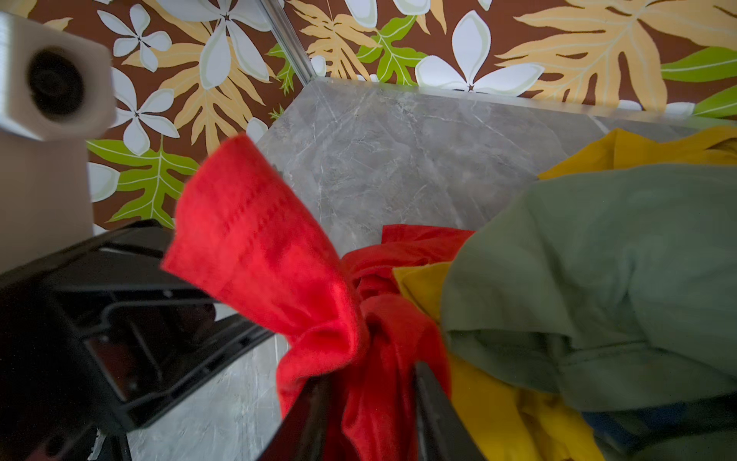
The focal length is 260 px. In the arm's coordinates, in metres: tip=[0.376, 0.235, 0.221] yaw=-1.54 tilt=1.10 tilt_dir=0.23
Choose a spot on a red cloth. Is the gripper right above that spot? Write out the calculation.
Red cloth: at (252, 248)
Spot straight below the gripper: (364, 377)
Offset right in the image: about -0.008 m
Offset up in the image: about 0.022 m
Image right, in the arm's axes = (cos(yaw), sin(yaw)) = (cos(-1.54), sin(-1.54)) = (0.031, -1.000)
Image up, in the arm's axes = (-sin(yaw), cos(yaw)) = (1.000, 0.031)
Move = offset right * image right + offset up * image up = -0.008 * (0.031, -1.000) + 0.022 * (1.000, 0.031) = (0.022, 0.009) m
Target = tip + move = (0.376, 0.235) + (0.022, 0.009) = (0.398, 0.244) m
Length of the move = sqrt(0.022^2 + 0.009^2) = 0.024 m
Lined up (within 0.02 m)? 0.024 >= 0.02, so no
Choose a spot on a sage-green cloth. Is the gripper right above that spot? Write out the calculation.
Sage-green cloth: at (595, 277)
Spot straight below the gripper: (364, 377)
Offset right in the image: about 0.109 m
Offset up in the image: about 0.048 m
Image right, in the arm's axes = (cos(yaw), sin(yaw)) = (cos(-1.54), sin(-1.54)) = (0.031, -1.000)
Image up, in the arm's axes = (-sin(yaw), cos(yaw)) = (1.000, 0.031)
Move = offset right * image right + offset up * image up = 0.109 * (0.031, -1.000) + 0.048 * (1.000, 0.031) = (0.051, -0.108) m
Target = tip + move = (0.376, 0.235) + (0.051, -0.108) = (0.427, 0.127) m
Length of the move = sqrt(0.051^2 + (-0.108)^2) = 0.119 m
Lined up (within 0.02 m)? 0.119 >= 0.02, so no
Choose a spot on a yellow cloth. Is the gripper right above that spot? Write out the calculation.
Yellow cloth: at (623, 149)
Spot straight below the gripper: (364, 377)
Offset right in the image: about 0.239 m
Offset up in the image: about 0.220 m
Image right, in the arm's axes = (cos(yaw), sin(yaw)) = (cos(-1.54), sin(-1.54)) = (0.031, -1.000)
Image up, in the arm's axes = (-sin(yaw), cos(yaw)) = (1.000, 0.031)
Move = offset right * image right + offset up * image up = 0.239 * (0.031, -1.000) + 0.220 * (1.000, 0.031) = (0.227, -0.232) m
Target = tip + move = (0.376, 0.235) + (0.227, -0.232) = (0.603, 0.003) m
Length of the move = sqrt(0.227^2 + (-0.232)^2) = 0.325 m
Lined up (within 0.02 m)? 0.325 >= 0.02, so no
